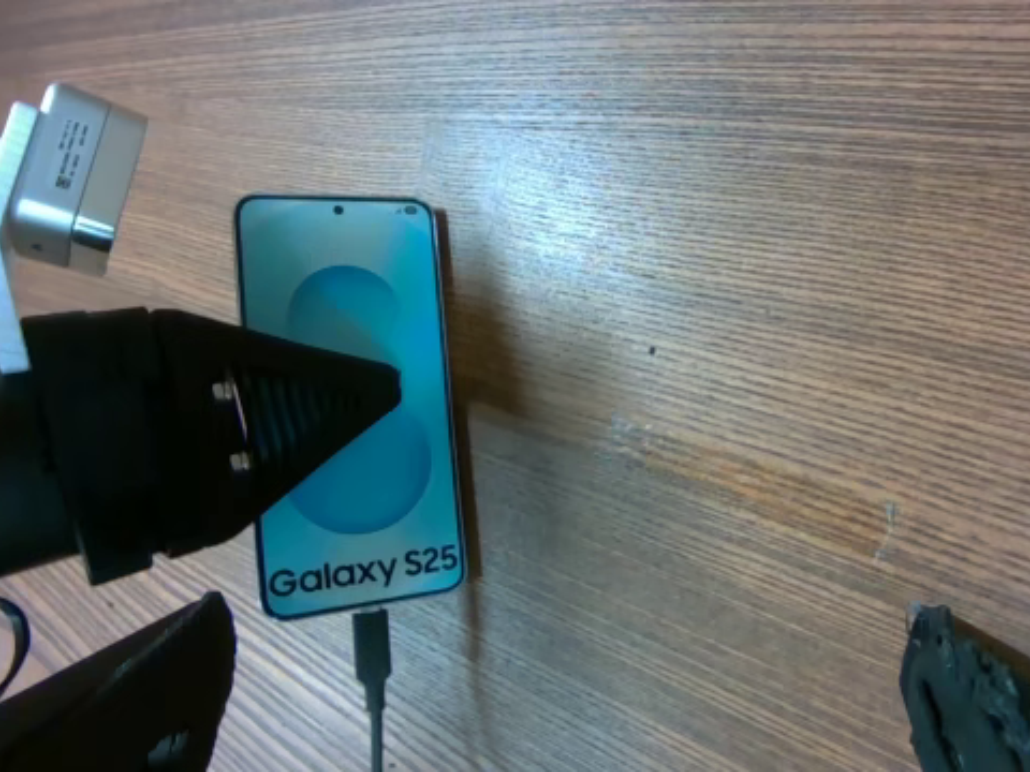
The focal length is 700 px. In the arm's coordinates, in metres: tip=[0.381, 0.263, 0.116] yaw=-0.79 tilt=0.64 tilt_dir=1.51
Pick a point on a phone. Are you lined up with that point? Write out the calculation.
Phone: pixel (359, 535)
Going straight down, the gripper lands at: (760, 514)
Error right in the image ≈ -0.124 m
Error up in the image ≈ -0.012 m
Image right, in the arm's axes = (cos(yaw), sin(yaw)) = (cos(-0.79), sin(-0.79)) = (0.704, -0.710)
Image up, in the arm's axes = (-sin(yaw), cos(yaw)) = (0.710, 0.704)
Move = error right × image right + error up × image up = -0.124 × (0.704, -0.710) + (-0.012) × (0.710, 0.704) = (-0.096, 0.080) m
Goal = tip + move = (0.381, 0.263) + (-0.096, 0.080) = (0.285, 0.343) m
Length of the move = √((-0.096)² + 0.080²) = 0.125 m
Lined up (within 0.02 m)? 0.125 ≥ 0.02, so no
